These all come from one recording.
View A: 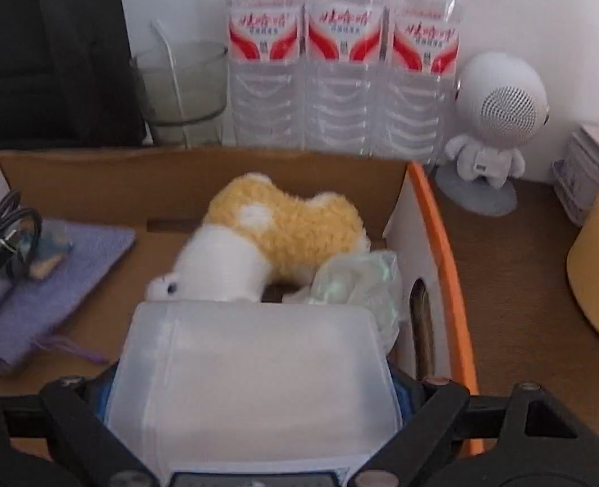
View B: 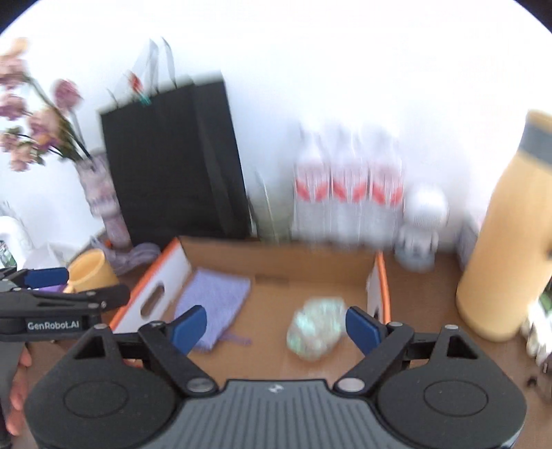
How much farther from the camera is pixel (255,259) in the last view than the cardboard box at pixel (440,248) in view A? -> 8.2in
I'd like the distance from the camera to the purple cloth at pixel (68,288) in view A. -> 9.9in
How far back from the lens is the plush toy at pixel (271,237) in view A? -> 9.2in
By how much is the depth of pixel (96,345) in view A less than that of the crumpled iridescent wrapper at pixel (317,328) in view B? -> 2.6in
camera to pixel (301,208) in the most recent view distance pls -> 17.3in
